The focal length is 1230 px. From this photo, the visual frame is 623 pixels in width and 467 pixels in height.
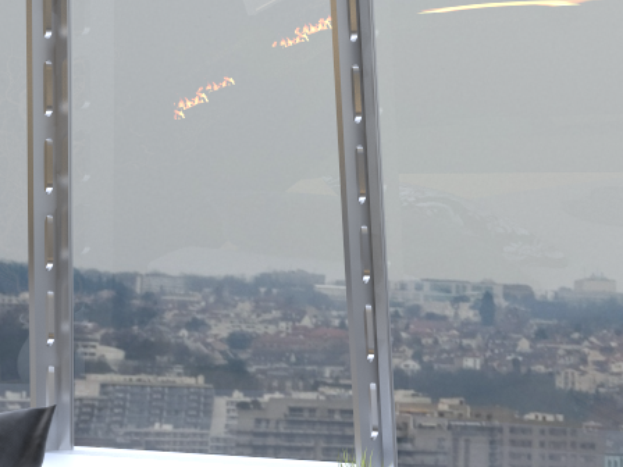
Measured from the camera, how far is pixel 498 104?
13.9 ft

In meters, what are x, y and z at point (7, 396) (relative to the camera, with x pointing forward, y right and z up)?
(5.02, -1.22, -0.65)

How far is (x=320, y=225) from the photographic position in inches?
185

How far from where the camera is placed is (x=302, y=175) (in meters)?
4.69

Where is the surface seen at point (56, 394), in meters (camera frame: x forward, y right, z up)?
(4.94, -1.01, -0.63)

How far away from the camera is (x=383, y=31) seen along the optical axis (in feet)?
14.7

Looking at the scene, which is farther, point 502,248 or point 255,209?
point 255,209

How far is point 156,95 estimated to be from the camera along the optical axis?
471 cm

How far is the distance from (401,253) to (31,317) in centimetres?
140

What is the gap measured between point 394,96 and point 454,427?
1.23 m

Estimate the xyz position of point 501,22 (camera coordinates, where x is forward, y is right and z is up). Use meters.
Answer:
(4.17, 0.65, 0.72)

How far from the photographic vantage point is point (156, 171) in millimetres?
4761

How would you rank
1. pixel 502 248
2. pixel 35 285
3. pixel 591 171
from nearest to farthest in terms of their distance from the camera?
1. pixel 591 171
2. pixel 502 248
3. pixel 35 285

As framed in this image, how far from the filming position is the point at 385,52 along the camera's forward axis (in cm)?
450

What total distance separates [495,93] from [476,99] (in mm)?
82

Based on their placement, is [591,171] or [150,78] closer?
[591,171]

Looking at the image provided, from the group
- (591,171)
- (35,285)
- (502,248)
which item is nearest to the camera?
(591,171)

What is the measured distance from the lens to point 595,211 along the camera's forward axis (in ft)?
13.4

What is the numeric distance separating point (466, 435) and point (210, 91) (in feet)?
5.22

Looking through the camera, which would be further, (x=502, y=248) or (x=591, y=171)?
(x=502, y=248)

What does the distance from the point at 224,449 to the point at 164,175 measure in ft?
3.62

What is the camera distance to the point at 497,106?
167 inches

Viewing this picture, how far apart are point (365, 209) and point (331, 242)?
0.73 feet
